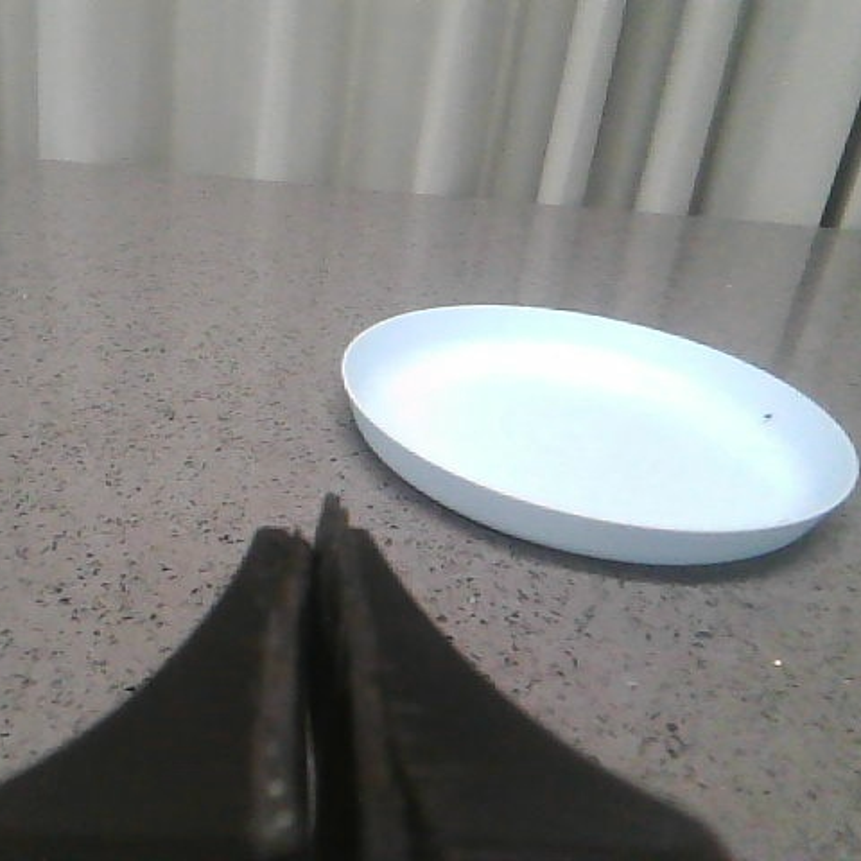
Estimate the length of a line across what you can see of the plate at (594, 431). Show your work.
Actual span ≈ 17.1 cm
Opposite edges: (341, 378), (849, 495)
Span in pixels = sqrt((849 - 341)^2 + (495 - 378)^2) = 521 px
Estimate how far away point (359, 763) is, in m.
0.074
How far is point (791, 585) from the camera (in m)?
0.267
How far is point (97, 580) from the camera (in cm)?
24.0
